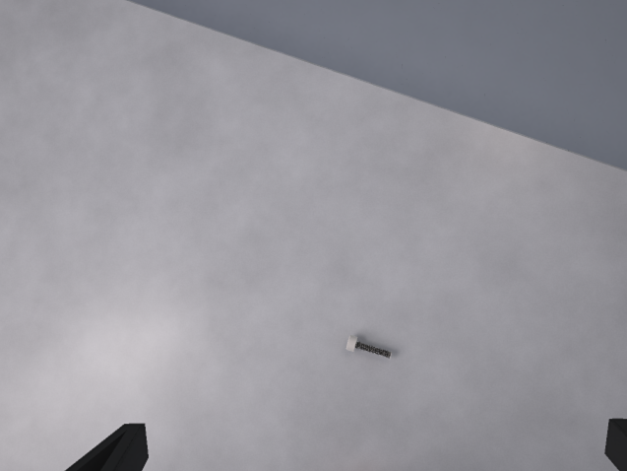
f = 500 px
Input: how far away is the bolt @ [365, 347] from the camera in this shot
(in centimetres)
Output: 37.0 centimetres, roughly.
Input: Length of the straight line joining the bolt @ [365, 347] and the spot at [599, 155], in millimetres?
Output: Around 1083 millimetres, point to point.
